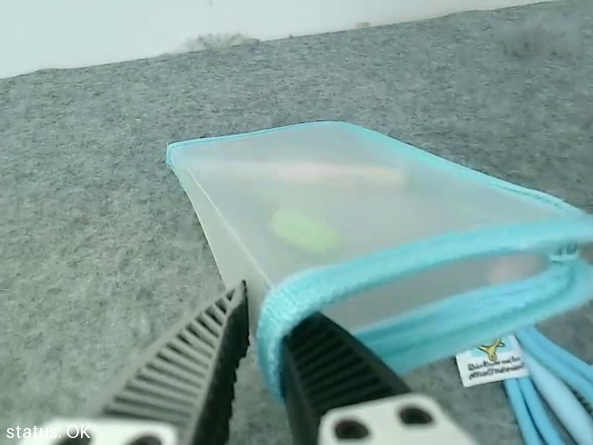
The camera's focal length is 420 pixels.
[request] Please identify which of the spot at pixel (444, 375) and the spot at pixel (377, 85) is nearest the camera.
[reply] The spot at pixel (444, 375).
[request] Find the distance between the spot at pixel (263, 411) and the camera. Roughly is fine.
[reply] 17 centimetres.
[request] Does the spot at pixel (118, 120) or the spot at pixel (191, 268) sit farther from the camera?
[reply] The spot at pixel (118, 120).
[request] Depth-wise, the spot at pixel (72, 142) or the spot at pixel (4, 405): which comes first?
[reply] The spot at pixel (4, 405).
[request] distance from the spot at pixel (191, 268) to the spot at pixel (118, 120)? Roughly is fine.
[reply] 14 centimetres.
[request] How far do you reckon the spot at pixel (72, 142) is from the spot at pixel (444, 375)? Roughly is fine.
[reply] 26 centimetres.
